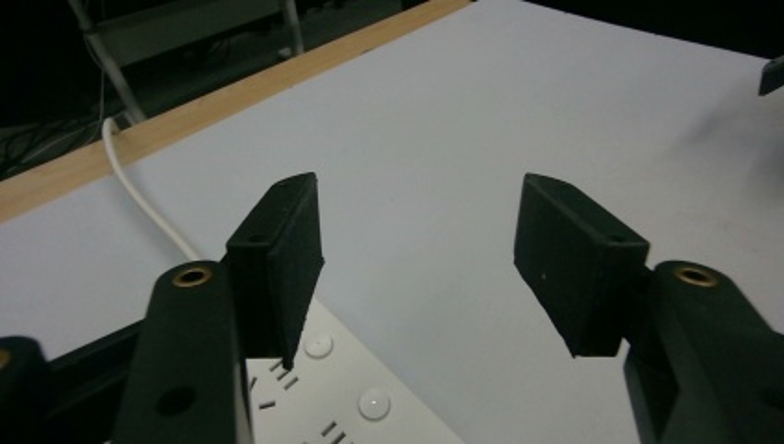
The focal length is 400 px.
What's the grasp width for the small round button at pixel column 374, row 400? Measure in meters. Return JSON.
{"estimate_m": 0.015}
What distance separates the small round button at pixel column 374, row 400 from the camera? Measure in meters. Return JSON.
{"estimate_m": 0.189}
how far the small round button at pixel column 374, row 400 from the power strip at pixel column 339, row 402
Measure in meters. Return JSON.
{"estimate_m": 0.017}
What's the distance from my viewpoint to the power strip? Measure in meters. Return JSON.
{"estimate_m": 0.190}
